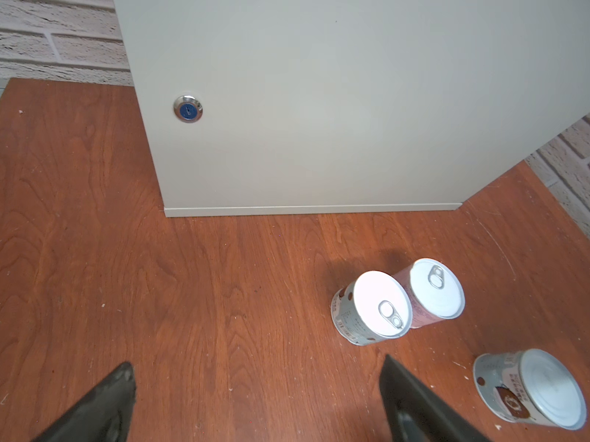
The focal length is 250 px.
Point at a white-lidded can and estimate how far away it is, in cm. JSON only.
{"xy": [371, 307], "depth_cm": 29.5}
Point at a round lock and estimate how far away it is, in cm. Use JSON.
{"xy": [187, 106], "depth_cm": 22.6}
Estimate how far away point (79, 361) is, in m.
0.273
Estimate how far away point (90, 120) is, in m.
0.431
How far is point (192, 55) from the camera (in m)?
0.195
